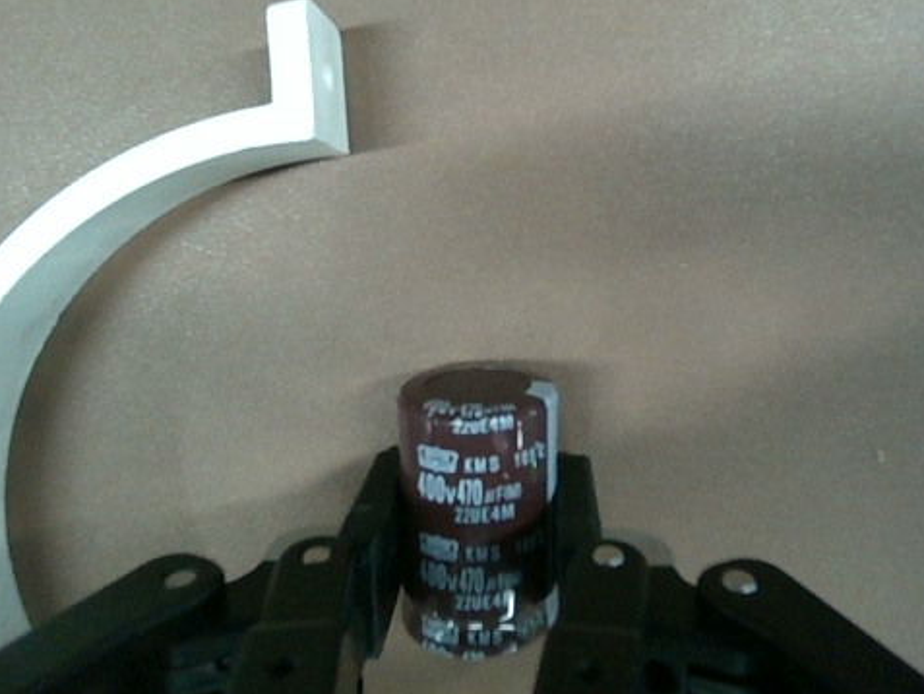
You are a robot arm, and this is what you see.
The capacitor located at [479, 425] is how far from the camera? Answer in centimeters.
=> approximately 12.7 centimeters
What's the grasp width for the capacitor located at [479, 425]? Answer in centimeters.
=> approximately 2.5 centimeters
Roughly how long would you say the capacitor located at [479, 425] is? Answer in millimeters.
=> approximately 52 millimeters
